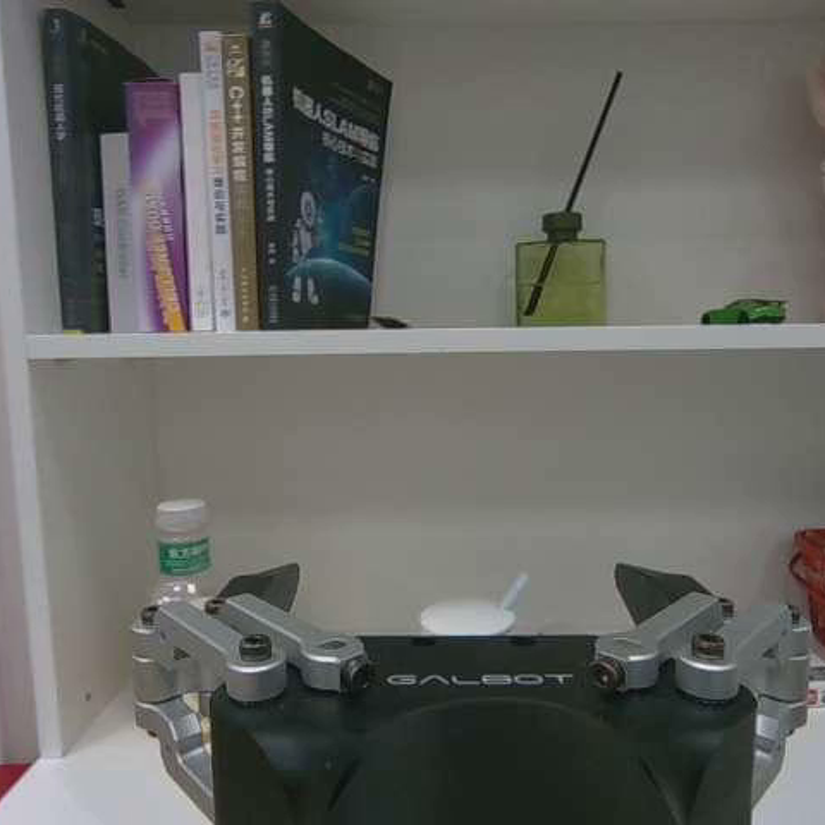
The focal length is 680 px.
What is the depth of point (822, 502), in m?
0.779
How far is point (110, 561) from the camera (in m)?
0.649
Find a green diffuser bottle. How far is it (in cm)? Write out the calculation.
Position in the image: (571, 293)
Opposite edges: (516, 268), (604, 268)
Apparent size = 604 − 516 = 88 px
True size ≈ 8.7 cm
Distance = focal length × true size ÷ apparent size = 680 × 8.7 ÷ 88 = 67.2 cm
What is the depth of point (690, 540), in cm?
78.2
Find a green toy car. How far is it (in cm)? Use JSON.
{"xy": [751, 310], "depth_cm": 59.4}
